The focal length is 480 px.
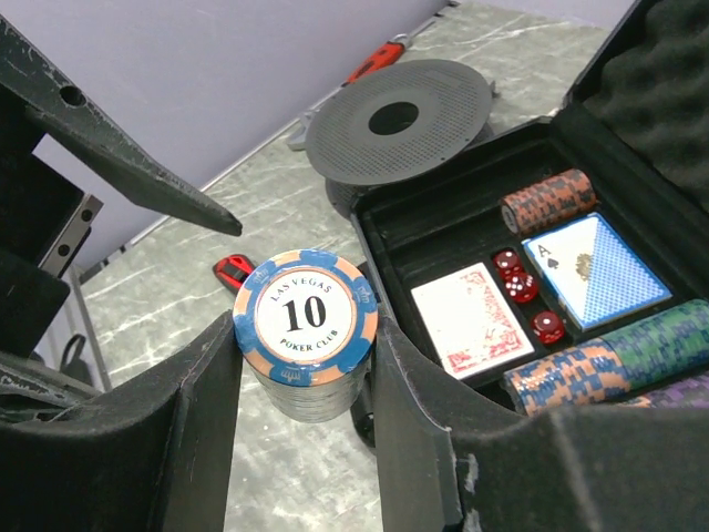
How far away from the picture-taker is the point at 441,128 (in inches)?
18.64

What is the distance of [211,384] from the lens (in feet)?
0.338

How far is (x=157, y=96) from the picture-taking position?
0.612m

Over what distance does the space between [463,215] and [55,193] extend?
350 millimetres

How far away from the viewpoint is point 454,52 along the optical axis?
66.2cm

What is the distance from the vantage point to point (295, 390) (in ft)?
0.418

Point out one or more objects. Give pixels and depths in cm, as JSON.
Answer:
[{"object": "red deck", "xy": [469, 318], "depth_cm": 38.6}]

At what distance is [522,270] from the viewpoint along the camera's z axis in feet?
1.339

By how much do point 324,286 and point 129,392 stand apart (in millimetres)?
63

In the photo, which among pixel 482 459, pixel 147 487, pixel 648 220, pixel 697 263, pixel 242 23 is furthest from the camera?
pixel 242 23

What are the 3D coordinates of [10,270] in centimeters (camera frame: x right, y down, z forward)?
(-14.6, 0.2, 19.4)

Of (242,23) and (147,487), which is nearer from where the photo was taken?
(147,487)

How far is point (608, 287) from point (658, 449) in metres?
0.372

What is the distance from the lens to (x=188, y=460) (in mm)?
88

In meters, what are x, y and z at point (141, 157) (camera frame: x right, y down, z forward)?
(-0.085, -0.043, 0.185)

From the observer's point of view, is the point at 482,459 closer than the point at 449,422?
Yes

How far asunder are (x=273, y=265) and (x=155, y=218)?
62.4cm

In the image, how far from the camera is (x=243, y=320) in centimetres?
13.0
